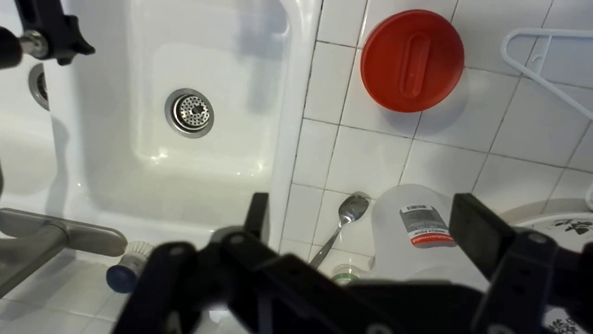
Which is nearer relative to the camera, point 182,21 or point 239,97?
point 182,21

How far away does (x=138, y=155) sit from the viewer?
0.75 m

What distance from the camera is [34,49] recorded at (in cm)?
25.1

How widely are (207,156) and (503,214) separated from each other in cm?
57.5

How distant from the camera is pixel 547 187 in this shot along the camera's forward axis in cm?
51.7

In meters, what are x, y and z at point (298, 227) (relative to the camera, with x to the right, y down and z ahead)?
(0.001, 0.106, 0.599)

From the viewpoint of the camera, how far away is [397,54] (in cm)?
40.7

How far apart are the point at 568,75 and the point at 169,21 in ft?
2.06

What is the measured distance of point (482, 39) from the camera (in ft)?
1.47

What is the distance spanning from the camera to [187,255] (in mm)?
105

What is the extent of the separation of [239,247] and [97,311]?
0.64 meters

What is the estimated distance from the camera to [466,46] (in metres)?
0.45

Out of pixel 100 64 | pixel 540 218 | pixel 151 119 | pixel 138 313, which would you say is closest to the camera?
pixel 138 313

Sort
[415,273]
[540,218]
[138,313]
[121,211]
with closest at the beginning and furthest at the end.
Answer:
1. [138,313]
2. [415,273]
3. [540,218]
4. [121,211]

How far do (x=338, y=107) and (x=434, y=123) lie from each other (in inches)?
5.63

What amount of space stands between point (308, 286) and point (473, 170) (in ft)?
1.68

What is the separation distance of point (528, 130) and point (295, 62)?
34.8 centimetres

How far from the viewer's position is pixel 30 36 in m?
0.25

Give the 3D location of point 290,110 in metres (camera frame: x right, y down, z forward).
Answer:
(-0.011, -0.087, 0.517)

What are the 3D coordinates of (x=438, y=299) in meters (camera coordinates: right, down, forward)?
(0.037, 0.035, 0.089)

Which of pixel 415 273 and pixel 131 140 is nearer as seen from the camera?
pixel 415 273

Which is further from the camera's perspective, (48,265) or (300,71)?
(48,265)

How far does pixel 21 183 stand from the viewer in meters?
0.68
